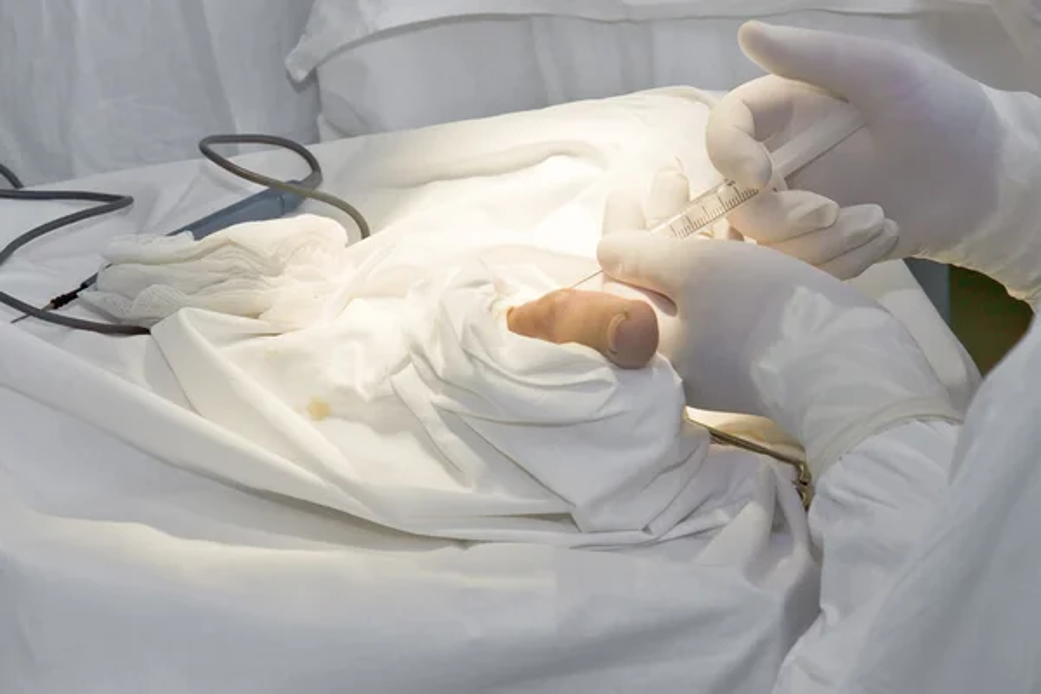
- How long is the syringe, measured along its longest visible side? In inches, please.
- Around 6.0 inches
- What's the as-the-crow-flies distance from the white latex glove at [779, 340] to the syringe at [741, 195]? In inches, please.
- Around 3.4 inches
